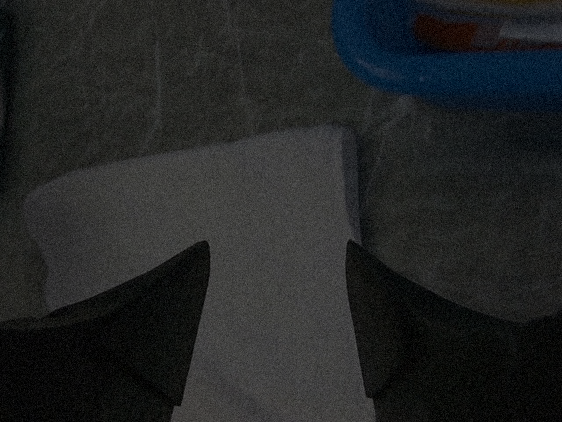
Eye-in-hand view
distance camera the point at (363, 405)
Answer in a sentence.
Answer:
It's 10.5 inches away.
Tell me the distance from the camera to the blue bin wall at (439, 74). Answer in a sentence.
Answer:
It's 6.0 inches away.
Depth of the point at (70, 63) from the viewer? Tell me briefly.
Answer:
Around 18.1 inches.
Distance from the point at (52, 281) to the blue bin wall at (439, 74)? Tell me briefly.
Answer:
Best guess: 19.3 inches.
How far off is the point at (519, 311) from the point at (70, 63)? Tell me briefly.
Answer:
approx 22.6 inches
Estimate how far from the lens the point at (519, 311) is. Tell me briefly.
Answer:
Roughly 9.5 inches from the viewpoint.
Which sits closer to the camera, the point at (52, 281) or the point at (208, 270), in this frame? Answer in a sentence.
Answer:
The point at (208, 270) is closer to the camera.
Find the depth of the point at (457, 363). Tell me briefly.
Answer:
Somewhere near 2.0 inches.
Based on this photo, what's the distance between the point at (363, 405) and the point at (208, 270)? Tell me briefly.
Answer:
About 7.7 inches.
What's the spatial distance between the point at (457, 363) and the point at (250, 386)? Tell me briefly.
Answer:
11.7 inches
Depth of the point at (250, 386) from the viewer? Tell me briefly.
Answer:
Looks like 12.2 inches.
